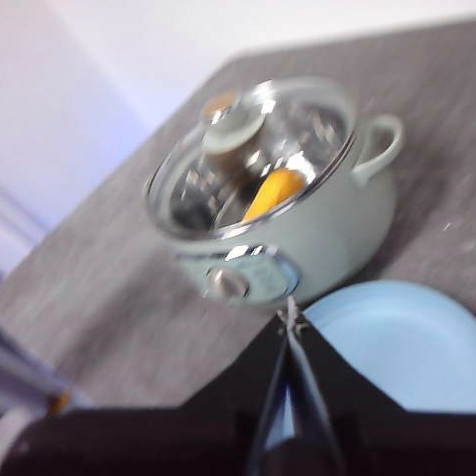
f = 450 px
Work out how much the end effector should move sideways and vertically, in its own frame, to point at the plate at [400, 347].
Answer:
9.5 cm right, then 15.5 cm down
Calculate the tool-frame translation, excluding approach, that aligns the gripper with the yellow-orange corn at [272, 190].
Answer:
1.8 cm left, then 5.5 cm down
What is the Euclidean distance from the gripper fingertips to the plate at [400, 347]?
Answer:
~27.6 cm
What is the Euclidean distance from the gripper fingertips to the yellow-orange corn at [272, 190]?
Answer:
~35.4 cm
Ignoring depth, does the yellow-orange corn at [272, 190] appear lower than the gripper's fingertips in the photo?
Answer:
no
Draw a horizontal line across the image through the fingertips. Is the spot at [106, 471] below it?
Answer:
yes
